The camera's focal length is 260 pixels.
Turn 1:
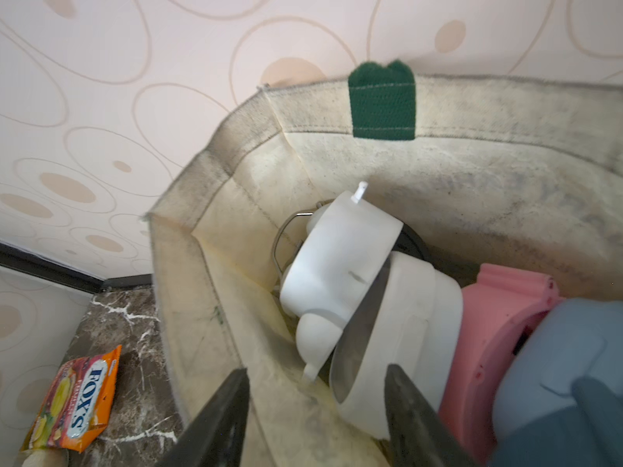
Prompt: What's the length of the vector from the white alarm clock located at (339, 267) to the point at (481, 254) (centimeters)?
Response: 12.6

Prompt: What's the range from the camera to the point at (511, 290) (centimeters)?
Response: 14.5

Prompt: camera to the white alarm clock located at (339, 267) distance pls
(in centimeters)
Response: 14.1

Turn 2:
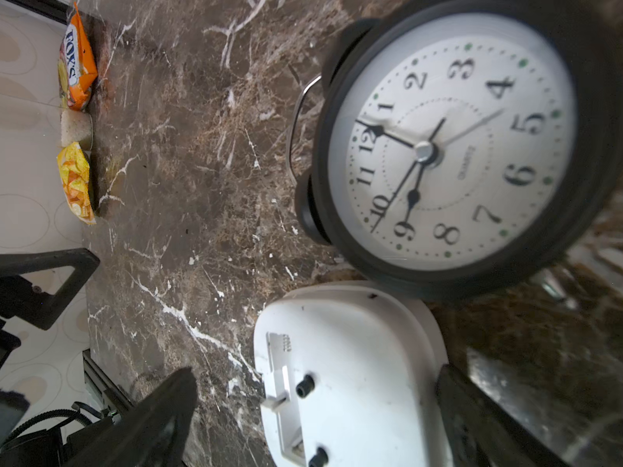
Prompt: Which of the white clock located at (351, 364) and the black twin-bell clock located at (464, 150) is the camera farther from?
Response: white clock

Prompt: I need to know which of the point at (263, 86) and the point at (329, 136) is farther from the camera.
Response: point at (263, 86)

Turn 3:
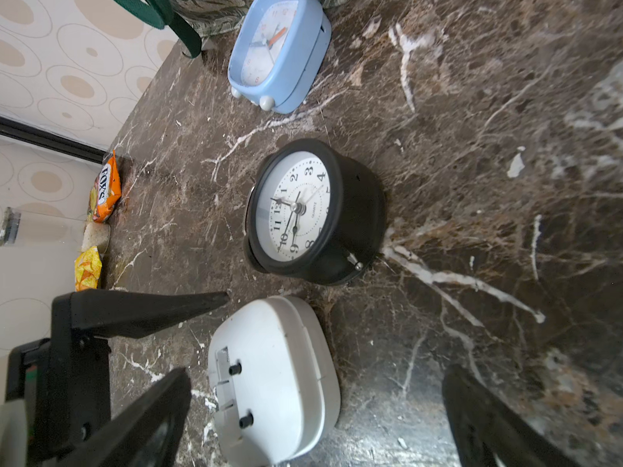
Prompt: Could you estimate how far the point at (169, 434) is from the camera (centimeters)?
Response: 8.6

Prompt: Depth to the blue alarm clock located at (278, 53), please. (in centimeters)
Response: 21.7

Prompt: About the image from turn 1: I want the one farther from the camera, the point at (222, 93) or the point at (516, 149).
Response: point at (222, 93)

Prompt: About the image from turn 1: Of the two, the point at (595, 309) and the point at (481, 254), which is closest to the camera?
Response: point at (595, 309)

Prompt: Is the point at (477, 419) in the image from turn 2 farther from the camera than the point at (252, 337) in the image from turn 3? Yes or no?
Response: No.

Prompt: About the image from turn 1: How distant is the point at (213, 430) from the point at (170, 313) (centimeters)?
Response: 7.7

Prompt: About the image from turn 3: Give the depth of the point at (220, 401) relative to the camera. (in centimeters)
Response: 18.6

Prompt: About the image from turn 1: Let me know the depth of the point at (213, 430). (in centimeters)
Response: 6.7

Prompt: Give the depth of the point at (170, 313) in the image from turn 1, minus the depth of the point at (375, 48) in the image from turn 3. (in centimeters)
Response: -6.5

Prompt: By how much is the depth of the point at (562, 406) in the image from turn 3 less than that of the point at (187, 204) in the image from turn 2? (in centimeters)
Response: 15.6

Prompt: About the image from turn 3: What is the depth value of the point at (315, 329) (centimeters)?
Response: 17.4

